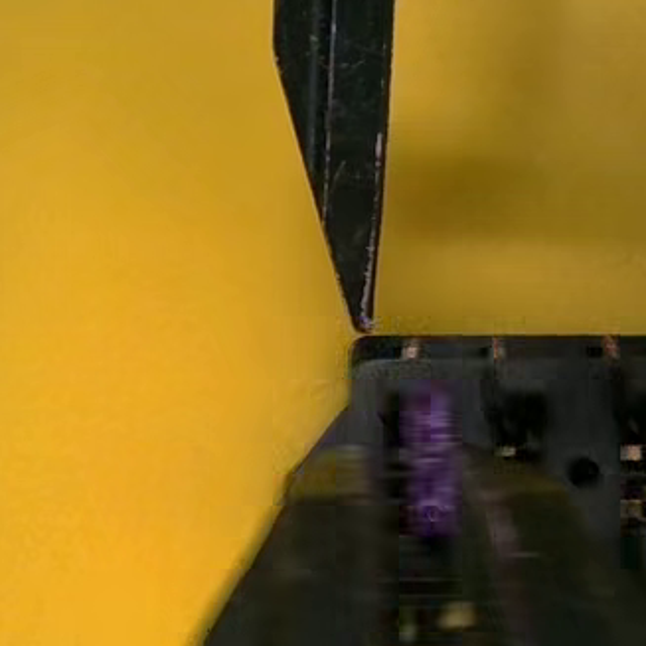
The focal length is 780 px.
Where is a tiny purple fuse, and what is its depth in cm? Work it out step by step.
Position in the image: (425, 409)
Endpoints: (427, 390), (434, 538)
Apparent span = sqrt((434 - 427)**2 + (538 - 390)**2) = 148 px
True span ~ 2.3 cm
Distance = focal length * true span / apparent span = 780 * 2.3 / 148 = 12.1 cm
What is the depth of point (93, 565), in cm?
12.6
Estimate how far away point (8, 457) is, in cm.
13.0
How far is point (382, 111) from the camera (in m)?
0.103
